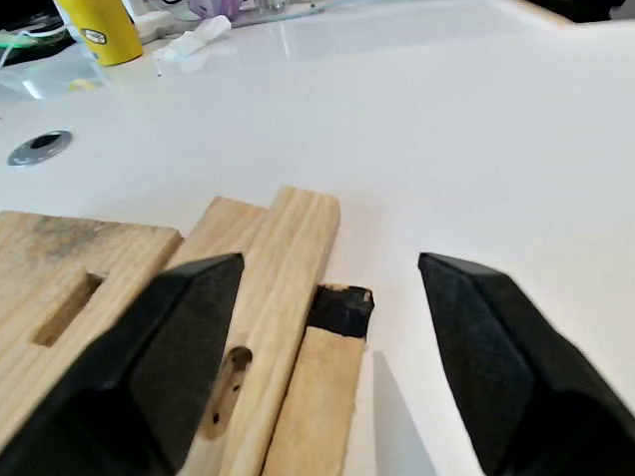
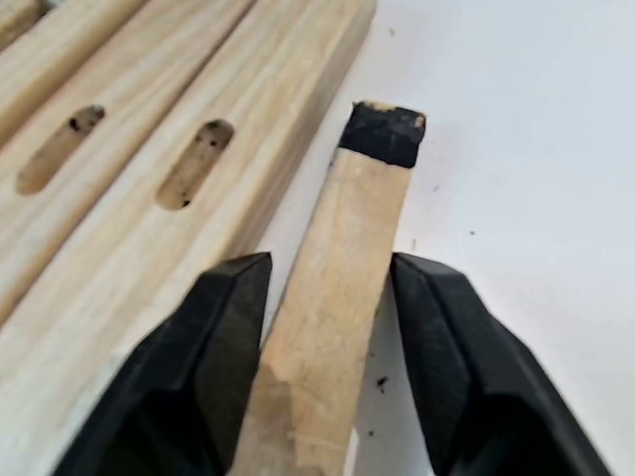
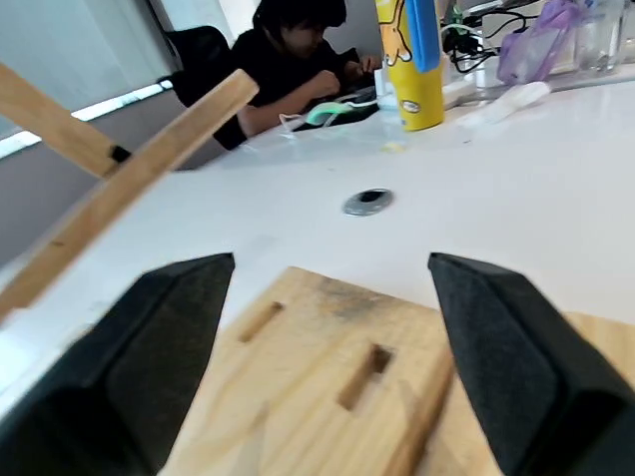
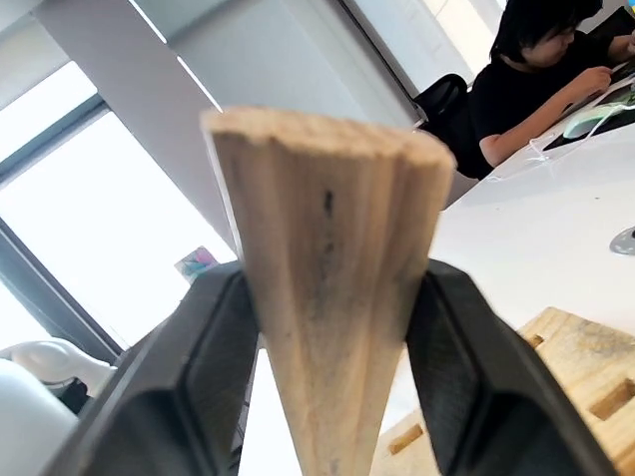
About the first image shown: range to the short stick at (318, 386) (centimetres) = 12
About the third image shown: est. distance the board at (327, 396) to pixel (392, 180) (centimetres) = 29
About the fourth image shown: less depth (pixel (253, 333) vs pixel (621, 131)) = pixel (253, 333)
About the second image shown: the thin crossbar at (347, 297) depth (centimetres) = 9
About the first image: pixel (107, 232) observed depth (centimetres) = 18
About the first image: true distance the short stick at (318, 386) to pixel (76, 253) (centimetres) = 15
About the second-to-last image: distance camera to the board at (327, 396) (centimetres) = 14
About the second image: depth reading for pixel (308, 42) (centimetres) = 13
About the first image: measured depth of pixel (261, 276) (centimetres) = 15
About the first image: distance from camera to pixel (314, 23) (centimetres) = 50
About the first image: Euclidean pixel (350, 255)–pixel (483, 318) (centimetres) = 11
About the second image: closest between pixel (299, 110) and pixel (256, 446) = pixel (256, 446)
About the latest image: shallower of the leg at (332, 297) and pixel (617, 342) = leg at (332, 297)
